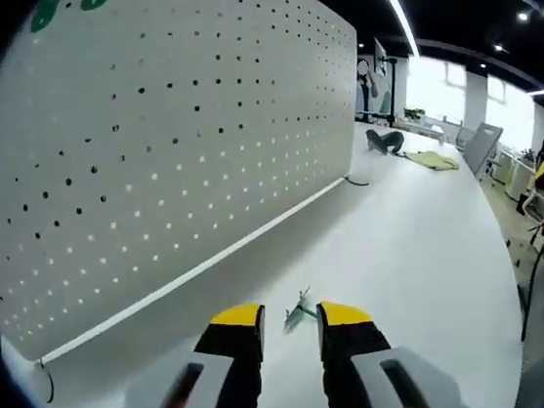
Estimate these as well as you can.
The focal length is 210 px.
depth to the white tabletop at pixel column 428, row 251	23.0 centimeters.
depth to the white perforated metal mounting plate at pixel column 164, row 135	15.5 centimeters.
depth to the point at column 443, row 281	17.8 centimeters.
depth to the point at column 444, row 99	330.2 centimeters.
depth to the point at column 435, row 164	58.0 centimeters.
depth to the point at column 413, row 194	39.1 centimeters.
